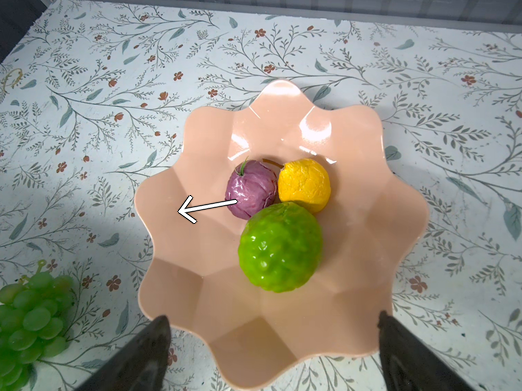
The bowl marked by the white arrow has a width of 239 mm.
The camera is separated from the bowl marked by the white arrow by 242 mm.
